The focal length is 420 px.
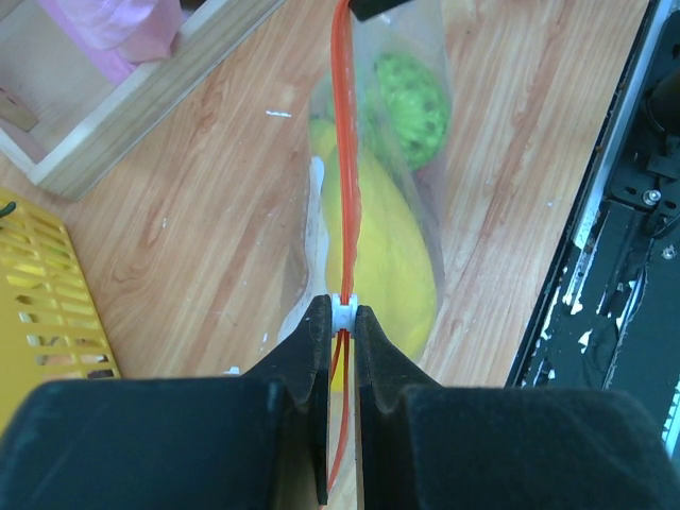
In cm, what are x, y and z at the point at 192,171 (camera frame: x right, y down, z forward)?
(-15.4, -8.7, 41.3)

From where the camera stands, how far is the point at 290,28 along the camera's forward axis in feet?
1.413

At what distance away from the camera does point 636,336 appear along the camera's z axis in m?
0.352

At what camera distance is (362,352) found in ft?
0.317

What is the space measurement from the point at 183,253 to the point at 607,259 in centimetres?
39.3

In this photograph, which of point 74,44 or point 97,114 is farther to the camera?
point 74,44

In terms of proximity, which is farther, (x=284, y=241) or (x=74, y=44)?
(x=74, y=44)

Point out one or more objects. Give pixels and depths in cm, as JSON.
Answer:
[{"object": "zip-top bag", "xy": [430, 202], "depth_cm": 38.8}, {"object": "counter", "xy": [191, 244], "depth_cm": 40.1}, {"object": "bananas", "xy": [393, 265], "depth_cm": 23.7}]

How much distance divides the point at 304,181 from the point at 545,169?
0.746 ft

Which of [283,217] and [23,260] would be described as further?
[283,217]

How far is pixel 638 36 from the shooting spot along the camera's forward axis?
39.8 centimetres

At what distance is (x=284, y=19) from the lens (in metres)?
0.433

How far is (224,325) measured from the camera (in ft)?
1.267

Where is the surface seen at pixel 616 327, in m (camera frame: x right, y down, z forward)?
(0.234, 0.060, 0.356)

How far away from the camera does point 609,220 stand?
1.224ft

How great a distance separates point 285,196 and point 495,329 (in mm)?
230

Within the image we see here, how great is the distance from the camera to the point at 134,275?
0.400m

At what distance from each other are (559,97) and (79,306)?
19.07 inches
